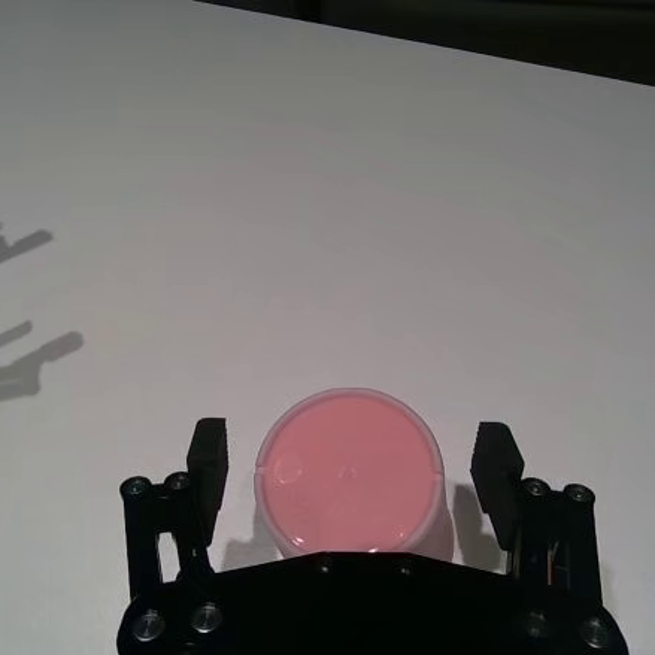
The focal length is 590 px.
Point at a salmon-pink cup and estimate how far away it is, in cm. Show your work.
Location: (349, 470)
Edge pixels: (255, 470), (443, 475)
Span in the image = √((443 - 255)² + (475 - 470)²) = 188 px
Physical span ≈ 5.2 cm
Distance = focal length × physical span / span in the image = 590 × 5.2 / 188 = 16.3 cm
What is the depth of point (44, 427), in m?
0.28
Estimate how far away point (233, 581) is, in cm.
11.2
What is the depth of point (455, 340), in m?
0.27
